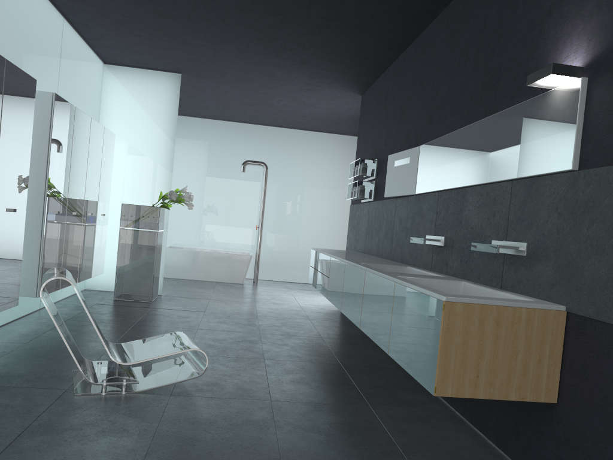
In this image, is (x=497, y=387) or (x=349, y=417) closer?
(x=497, y=387)

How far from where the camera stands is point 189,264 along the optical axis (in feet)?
38.4

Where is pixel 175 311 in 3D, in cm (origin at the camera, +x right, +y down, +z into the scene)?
(-191, 101, 774)

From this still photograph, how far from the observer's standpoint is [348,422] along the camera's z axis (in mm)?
3882

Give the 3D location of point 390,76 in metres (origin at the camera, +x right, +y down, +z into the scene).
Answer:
(1.18, -2.33, 7.50)

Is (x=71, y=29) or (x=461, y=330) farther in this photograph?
(x=71, y=29)

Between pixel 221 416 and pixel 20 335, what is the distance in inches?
116

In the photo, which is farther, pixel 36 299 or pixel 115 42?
pixel 115 42

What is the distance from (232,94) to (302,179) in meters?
3.46

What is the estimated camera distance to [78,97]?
7.66 meters

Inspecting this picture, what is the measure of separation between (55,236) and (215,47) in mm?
3396

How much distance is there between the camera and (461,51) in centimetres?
495

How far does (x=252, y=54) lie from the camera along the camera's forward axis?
25.0 ft

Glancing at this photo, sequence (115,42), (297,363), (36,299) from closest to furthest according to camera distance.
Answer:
(297,363) → (36,299) → (115,42)

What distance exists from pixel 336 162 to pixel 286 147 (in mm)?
1287

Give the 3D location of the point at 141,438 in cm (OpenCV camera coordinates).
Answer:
(-101, 121, 326)

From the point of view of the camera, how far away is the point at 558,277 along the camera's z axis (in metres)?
3.11

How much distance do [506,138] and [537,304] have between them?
4.61 feet

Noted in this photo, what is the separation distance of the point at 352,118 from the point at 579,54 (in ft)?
27.1

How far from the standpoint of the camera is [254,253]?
13037mm

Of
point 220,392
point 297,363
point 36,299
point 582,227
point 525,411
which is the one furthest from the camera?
point 36,299

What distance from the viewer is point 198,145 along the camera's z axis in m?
12.8

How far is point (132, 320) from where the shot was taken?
268 inches
